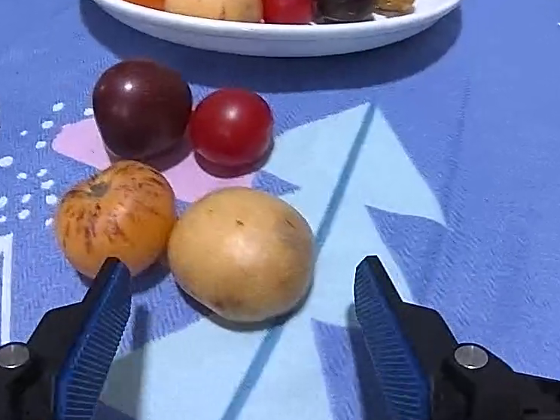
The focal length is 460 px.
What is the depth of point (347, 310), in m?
0.141
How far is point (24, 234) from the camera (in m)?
0.161
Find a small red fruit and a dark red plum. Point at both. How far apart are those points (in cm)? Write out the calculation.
Small red fruit: pixel (230, 127), depth ≈ 16.9 cm
Dark red plum: pixel (142, 110), depth ≈ 16.5 cm
Difference in the image plane ≈ 3.2 cm
Depth difference = 16.9 - 16.5 = 0.4 cm
Straight-line distance = √(difference in the image plane² + depth difference²) = √(3.2² + 0.4²) = 3.2 cm
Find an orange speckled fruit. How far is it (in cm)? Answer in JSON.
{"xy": [115, 215], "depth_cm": 13.2}
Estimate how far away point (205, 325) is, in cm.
13.8
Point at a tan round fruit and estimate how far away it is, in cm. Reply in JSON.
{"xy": [243, 255], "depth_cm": 12.6}
